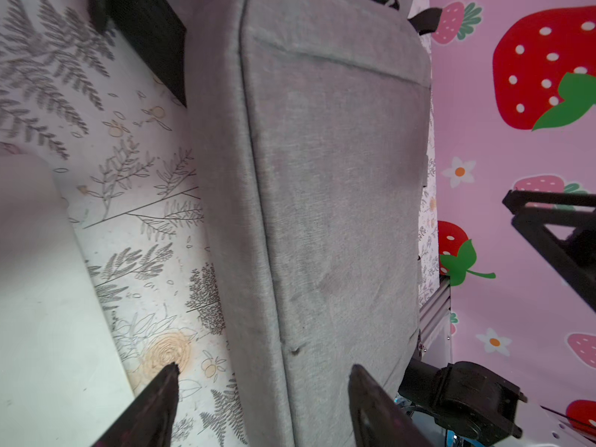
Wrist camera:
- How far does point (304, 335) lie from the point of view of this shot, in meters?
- Roughly 0.153 m from the viewpoint.
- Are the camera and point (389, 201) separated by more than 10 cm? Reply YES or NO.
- YES
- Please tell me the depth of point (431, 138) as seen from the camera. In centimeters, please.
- Depth: 55.4 cm.
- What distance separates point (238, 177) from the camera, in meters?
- 0.117 m or so.
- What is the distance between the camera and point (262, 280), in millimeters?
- Around 131 mm.
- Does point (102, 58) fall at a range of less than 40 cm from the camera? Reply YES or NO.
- YES
